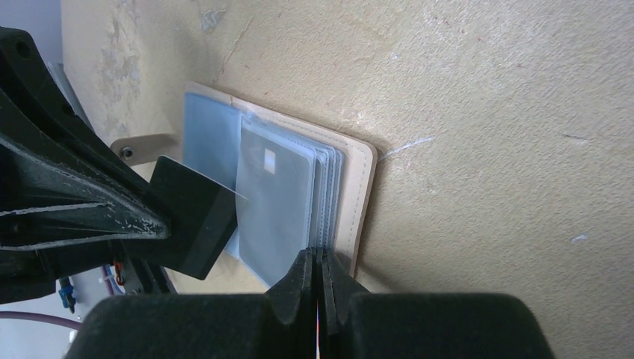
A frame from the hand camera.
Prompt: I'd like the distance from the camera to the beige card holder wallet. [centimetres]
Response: 13.4 cm

